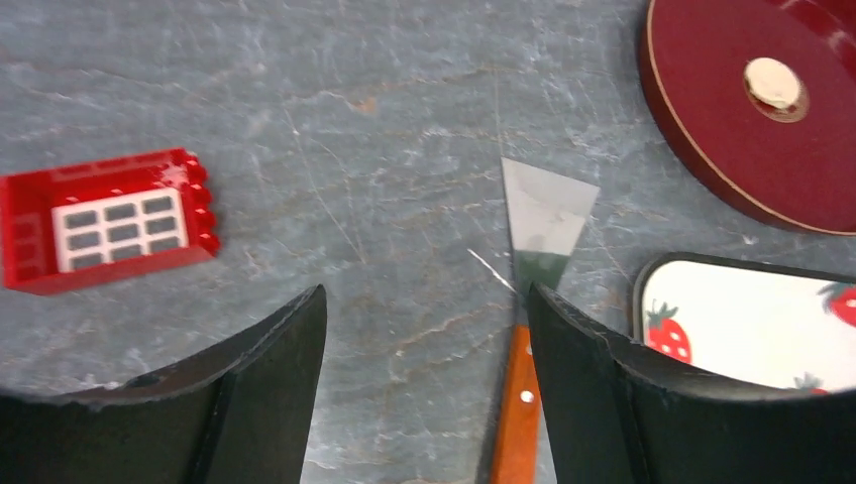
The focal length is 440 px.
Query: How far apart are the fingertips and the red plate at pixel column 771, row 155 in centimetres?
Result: 39.8 centimetres.
